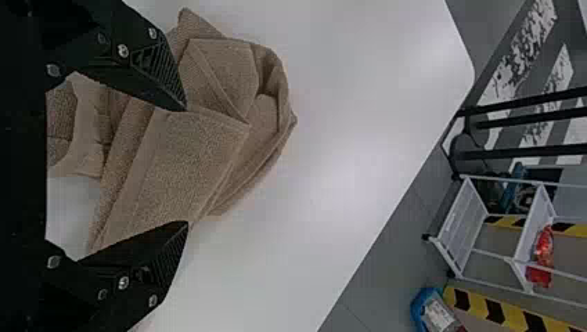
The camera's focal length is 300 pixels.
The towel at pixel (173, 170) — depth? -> 29.1 cm.
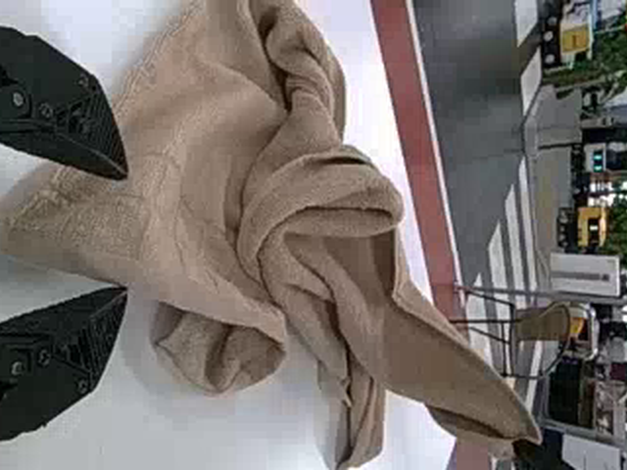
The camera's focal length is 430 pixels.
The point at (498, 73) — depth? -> 478.3 cm.
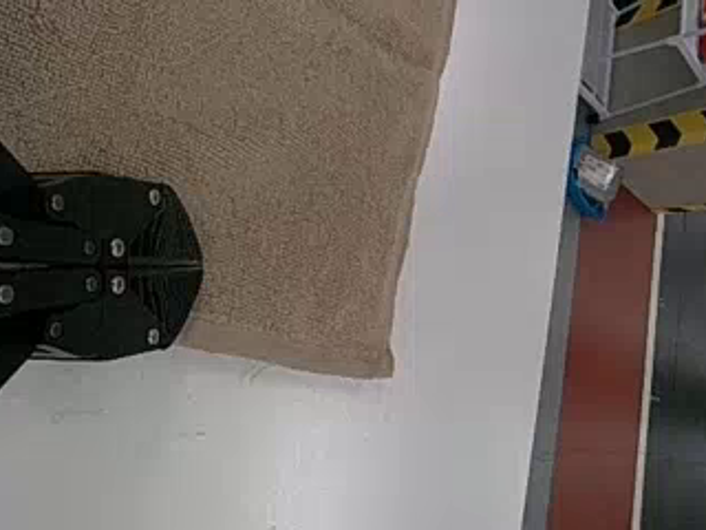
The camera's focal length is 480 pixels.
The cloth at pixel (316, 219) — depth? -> 24.5 cm.
